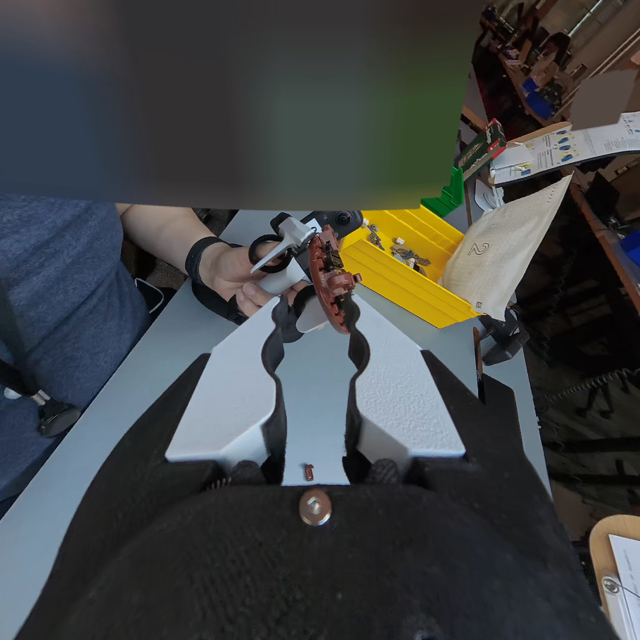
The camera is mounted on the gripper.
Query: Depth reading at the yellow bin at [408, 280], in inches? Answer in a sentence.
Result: The range from the camera to the yellow bin at [408, 280] is 19.2 in.
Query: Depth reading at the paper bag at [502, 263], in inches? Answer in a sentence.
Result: The range from the camera to the paper bag at [502, 263] is 18.7 in.
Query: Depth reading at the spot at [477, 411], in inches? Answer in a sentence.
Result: The range from the camera to the spot at [477, 411] is 2.9 in.
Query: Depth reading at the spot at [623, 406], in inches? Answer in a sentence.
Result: The range from the camera to the spot at [623, 406] is 97.9 in.
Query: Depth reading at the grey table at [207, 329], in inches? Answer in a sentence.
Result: The range from the camera to the grey table at [207, 329] is 14.6 in.
